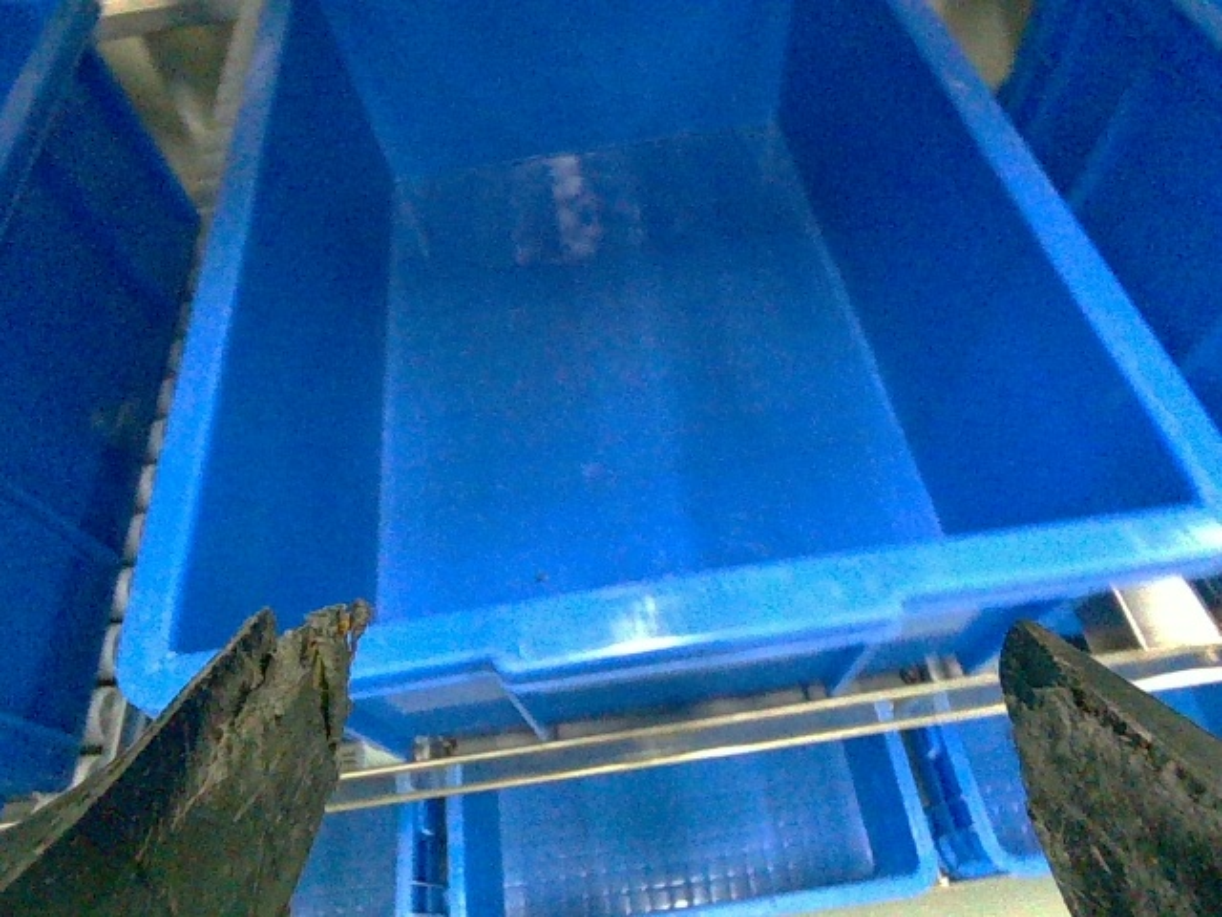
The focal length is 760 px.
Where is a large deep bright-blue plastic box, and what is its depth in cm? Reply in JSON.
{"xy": [673, 348], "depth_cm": 49.3}
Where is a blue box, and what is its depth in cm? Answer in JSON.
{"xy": [96, 214], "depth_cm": 46.4}
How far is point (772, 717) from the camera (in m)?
0.379
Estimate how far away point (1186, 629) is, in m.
0.352
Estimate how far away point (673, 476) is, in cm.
43.9
